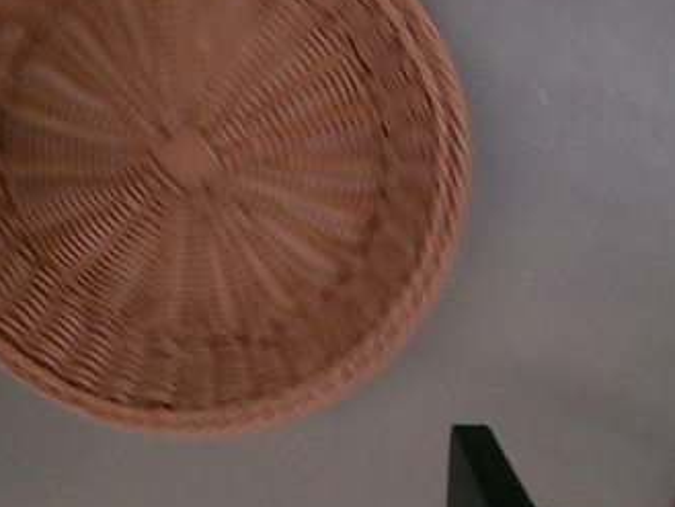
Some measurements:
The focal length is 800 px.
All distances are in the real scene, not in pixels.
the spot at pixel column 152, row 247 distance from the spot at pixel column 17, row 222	0.08 m.
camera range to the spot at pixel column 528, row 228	0.47 m.
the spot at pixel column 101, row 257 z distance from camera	0.46 m.
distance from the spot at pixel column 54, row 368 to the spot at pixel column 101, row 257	0.07 m.
